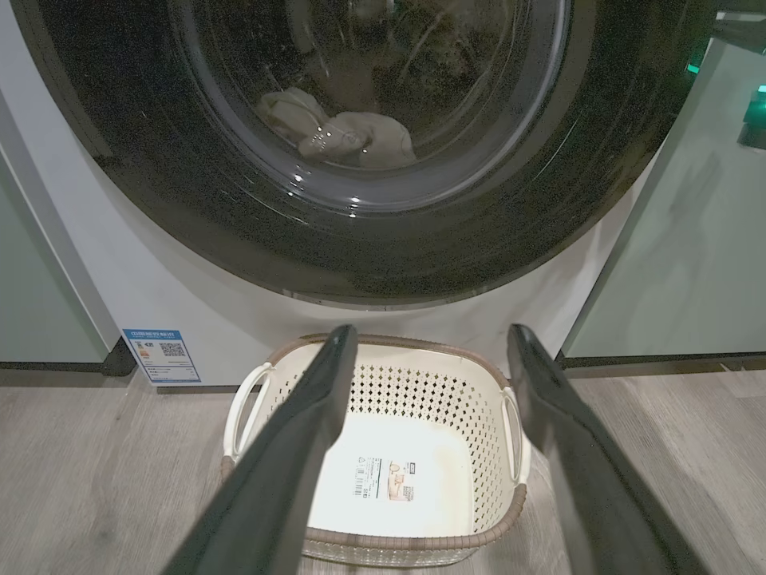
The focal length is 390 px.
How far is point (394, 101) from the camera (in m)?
0.408
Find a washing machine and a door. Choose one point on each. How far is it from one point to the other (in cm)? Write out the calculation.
Washing machine: at (124, 263), depth ≈ 39.4 cm
Door: at (242, 224), depth ≈ 35.9 cm
Gap in the image plane ≈ 14.7 cm
Depth gap = 39.4 − 35.9 = 3.5 cm
Total distance = √(gap in the image plane² + depth gap²) = √(14.7² + 3.5²) = 15.1 cm
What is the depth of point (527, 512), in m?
0.488
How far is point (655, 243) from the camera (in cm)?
46.1
